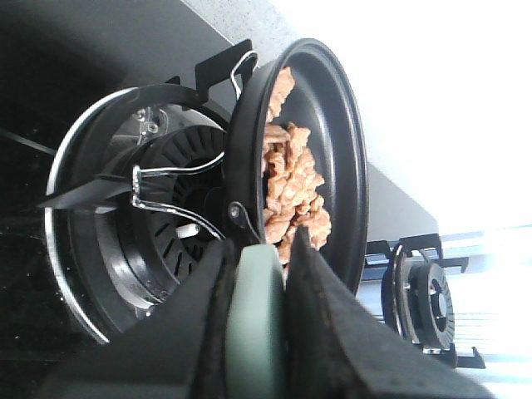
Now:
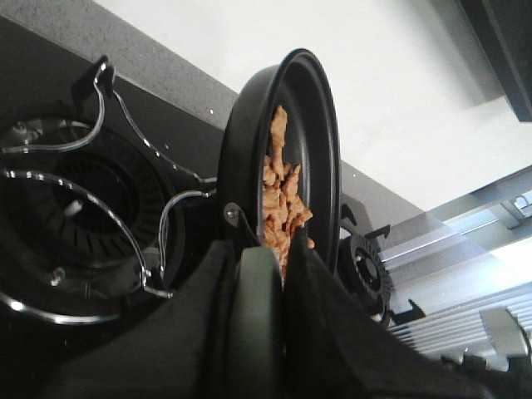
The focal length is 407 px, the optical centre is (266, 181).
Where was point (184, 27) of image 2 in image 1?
out of view
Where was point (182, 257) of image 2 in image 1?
hidden
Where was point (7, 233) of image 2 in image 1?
[115, 252]
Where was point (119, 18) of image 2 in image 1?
out of view
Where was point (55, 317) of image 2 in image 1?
hidden
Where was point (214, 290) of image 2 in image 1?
on the gripper
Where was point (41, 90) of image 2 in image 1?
[161, 60]
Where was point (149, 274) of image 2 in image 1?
hidden
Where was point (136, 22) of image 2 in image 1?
out of view
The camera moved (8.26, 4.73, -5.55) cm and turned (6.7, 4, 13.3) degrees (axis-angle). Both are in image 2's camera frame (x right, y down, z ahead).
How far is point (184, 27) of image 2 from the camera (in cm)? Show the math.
In image 1: out of view, so can't triangulate
Depth by eye: about 50.3 cm
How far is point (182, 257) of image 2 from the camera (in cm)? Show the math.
In image 1: hidden, so can't triangulate
Depth by eye: about 37.9 cm
